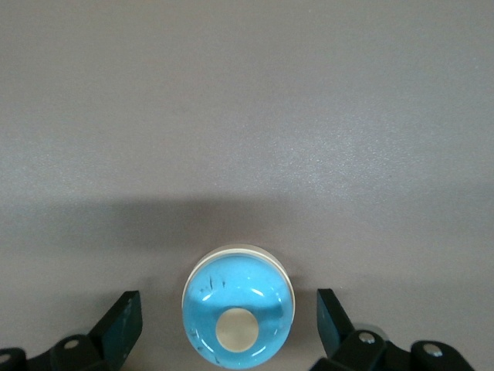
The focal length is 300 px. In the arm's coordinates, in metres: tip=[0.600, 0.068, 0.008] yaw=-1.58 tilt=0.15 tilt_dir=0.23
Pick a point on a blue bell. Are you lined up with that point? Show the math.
Blue bell: at (237, 318)
Going straight down, the gripper lands at: (229, 295)
Offset right in the picture ≈ 0.005 m
Offset up in the picture ≈ -0.003 m
Picture right, in the arm's axes = (cos(yaw), sin(yaw)) = (cos(-1.58), sin(-1.58)) = (-0.009, -1.000)
Picture up, in the arm's axes = (-sin(yaw), cos(yaw)) = (1.000, -0.009)
Move = offset right × picture right + offset up × picture up = 0.005 × (-0.009, -1.000) + (-0.003) × (1.000, -0.009) = (-0.003, -0.005) m
Target = tip + move = (0.600, 0.068) + (-0.003, -0.005) = (0.597, 0.063) m
Length of the move = √((-0.003)² + (-0.005)²) = 0.006 m
Lined up (within 0.02 m)? 0.006 < 0.02, so yes
